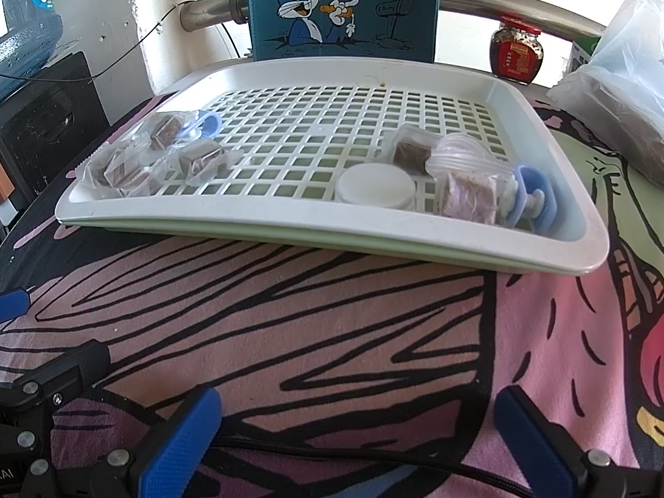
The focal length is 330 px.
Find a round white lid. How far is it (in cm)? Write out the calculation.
Location: (383, 186)
Edge pixels: (338, 181), (415, 189)
Apparent size = √((415 − 338)² + (189 − 181)²) = 77 px
Physical size ≈ 3.7 cm
Distance from the camera = focal length × physical size / apparent size = 330 × 3.7 / 77 = 15.9 cm
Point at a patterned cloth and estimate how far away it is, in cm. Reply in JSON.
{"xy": [318, 347], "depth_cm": 12.7}
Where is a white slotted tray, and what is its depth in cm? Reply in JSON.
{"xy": [303, 118], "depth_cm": 22.8}
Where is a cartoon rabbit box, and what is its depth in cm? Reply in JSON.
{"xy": [327, 17], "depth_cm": 32.4}
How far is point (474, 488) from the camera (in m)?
0.093
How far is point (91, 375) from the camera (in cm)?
10.5
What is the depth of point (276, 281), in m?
0.147
